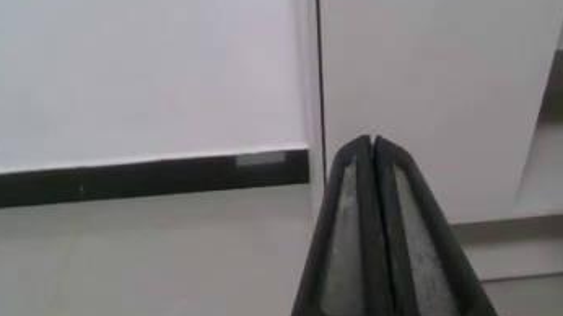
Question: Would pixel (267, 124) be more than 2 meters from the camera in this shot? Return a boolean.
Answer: False

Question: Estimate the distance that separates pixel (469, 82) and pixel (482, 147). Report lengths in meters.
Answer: 0.085 meters.

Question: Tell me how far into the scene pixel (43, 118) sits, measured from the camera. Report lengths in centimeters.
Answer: 77.0 centimeters.

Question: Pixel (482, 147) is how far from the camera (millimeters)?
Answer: 552 millimeters.

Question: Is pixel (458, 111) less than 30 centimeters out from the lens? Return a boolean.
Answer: False

